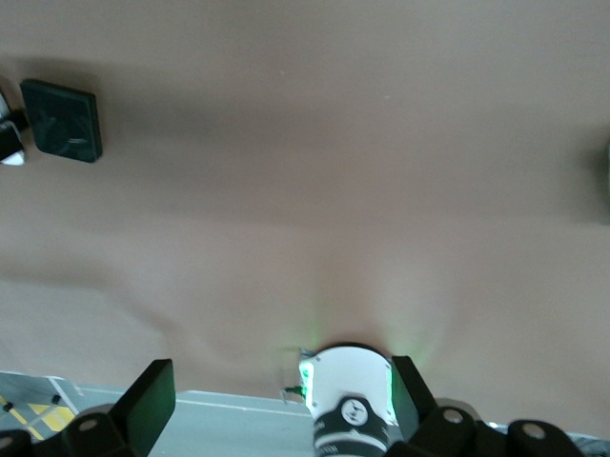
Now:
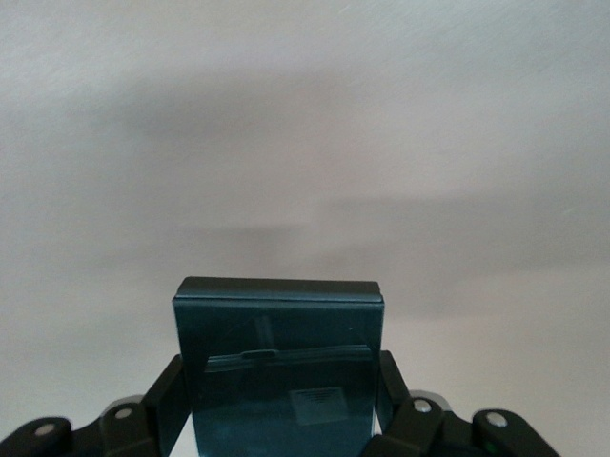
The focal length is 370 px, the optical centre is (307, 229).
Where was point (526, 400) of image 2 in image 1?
[276, 199]
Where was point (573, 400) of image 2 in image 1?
[303, 204]
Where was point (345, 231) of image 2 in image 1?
[160, 59]
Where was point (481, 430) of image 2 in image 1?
on the gripper
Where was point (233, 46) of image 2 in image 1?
out of view
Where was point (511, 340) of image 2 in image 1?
[263, 154]
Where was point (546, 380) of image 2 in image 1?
[286, 187]
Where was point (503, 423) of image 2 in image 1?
on the gripper
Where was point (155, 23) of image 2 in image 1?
out of view
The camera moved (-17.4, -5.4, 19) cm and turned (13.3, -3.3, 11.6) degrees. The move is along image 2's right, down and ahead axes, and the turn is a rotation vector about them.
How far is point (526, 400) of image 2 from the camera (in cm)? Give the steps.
Same point in image 1: (276, 199)
Lens distortion: small
With the camera's turn undone = (276, 199) rotated by (-13.3, 3.3, -11.6) degrees = (300, 290)
Shift in x = 300 - 526 = -226 px
Pixels from centre = 300 - 307 = -7 px
Depth = (focal length · move right - pixels from centre · move ahead) / shift = (370 · (-17.4) - (-7) · 19) / (-226) = (-6438 - (-133)) / (-226) = -6305 / (-226) = 27.9 cm
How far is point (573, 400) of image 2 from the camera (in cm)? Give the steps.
Same point in image 1: (303, 204)
Lens distortion: small
With the camera's turn undone = (303, 204) rotated by (-13.3, 3.3, -11.6) degrees = (328, 289)
Shift in x = 328 - 573 = -245 px
Pixels from centre = 328 - 307 = 21 px
Depth = (focal length · move right - pixels from centre · move ahead) / shift = (370 · (-17.4) - 21 · 19) / (-245) = (-6438 - 399) / (-245) = -6837 / (-245) = 27.9 cm
